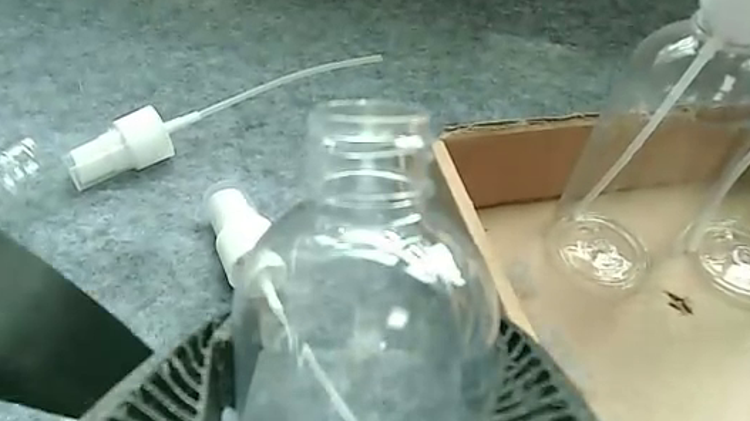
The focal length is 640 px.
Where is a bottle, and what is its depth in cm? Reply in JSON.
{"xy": [682, 113], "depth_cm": 18.0}
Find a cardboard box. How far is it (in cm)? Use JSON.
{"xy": [673, 380], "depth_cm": 21.4}
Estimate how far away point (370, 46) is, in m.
0.341
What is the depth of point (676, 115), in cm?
18.1
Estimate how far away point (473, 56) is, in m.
0.339
